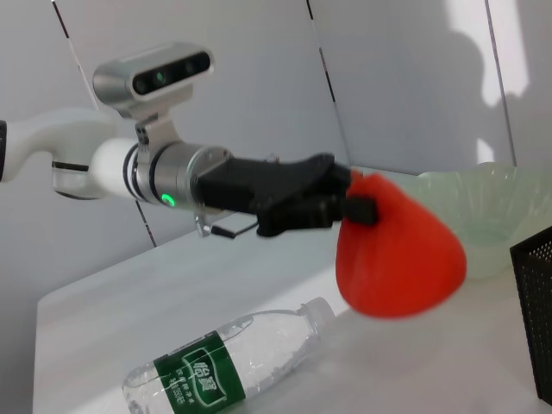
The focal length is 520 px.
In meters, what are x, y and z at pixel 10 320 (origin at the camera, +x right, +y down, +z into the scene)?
(-0.431, 0.179, 0.840)

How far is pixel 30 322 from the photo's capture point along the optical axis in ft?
2.794

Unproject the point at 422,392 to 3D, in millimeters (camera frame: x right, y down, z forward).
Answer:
(100, 131, 375)

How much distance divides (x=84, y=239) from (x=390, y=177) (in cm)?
51.4

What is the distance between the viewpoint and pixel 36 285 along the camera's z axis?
0.846m

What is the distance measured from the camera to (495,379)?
1.201ft

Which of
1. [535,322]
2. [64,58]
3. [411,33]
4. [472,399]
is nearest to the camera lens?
[535,322]

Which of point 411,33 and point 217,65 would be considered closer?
point 411,33

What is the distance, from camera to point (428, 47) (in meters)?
0.692

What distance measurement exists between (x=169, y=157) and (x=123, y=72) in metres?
0.066

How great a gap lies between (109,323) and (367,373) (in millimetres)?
376

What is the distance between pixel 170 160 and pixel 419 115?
486 millimetres

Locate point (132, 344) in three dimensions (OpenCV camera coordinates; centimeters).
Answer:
(-16.5, 15.1, 58.2)

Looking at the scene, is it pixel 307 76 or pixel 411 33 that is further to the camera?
pixel 307 76

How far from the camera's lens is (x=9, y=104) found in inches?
30.82

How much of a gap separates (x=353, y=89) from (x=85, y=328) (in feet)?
1.850

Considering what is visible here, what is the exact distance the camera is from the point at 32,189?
81.7cm

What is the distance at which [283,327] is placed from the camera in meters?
0.436

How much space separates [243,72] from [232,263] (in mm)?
361

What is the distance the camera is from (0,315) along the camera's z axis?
2.733 feet

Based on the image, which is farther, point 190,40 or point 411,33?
point 190,40

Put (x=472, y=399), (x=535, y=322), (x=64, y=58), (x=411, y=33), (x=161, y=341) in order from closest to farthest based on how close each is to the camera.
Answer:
1. (x=535, y=322)
2. (x=472, y=399)
3. (x=161, y=341)
4. (x=411, y=33)
5. (x=64, y=58)

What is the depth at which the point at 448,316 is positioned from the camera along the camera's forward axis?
45.2 centimetres
